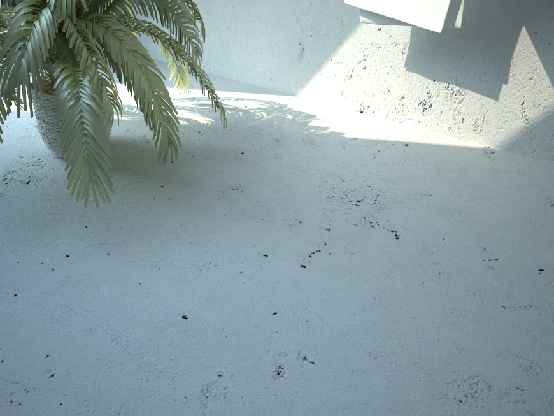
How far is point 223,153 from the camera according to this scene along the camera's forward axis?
223 cm

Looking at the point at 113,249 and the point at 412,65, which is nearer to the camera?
the point at 113,249

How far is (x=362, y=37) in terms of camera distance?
2.44 metres

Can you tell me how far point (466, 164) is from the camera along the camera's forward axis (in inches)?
87.1

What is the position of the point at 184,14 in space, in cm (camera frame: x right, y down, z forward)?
(-34, -71, 208)

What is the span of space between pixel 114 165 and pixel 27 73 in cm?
58

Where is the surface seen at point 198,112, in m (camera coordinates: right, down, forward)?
(-0.36, -0.43, 2.56)

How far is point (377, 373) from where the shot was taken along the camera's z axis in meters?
1.31

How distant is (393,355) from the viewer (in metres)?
1.36

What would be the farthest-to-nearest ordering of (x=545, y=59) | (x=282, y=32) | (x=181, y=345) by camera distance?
(x=282, y=32) > (x=545, y=59) > (x=181, y=345)

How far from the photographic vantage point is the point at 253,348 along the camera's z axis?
4.48 feet

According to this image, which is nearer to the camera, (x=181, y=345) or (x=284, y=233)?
(x=181, y=345)

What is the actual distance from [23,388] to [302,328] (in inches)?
26.0

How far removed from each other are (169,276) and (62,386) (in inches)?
16.8

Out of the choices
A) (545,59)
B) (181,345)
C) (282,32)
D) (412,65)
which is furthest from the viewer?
(282,32)

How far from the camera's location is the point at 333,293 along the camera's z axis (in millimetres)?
1545

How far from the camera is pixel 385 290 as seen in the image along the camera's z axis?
61.5 inches

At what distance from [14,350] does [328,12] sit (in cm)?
186

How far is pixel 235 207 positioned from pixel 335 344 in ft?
2.20

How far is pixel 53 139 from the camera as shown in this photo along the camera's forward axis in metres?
2.06

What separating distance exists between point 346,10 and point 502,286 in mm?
1397

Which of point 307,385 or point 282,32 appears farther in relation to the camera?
point 282,32

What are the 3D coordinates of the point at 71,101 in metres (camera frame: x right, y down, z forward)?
(-0.59, -0.30, 1.60)
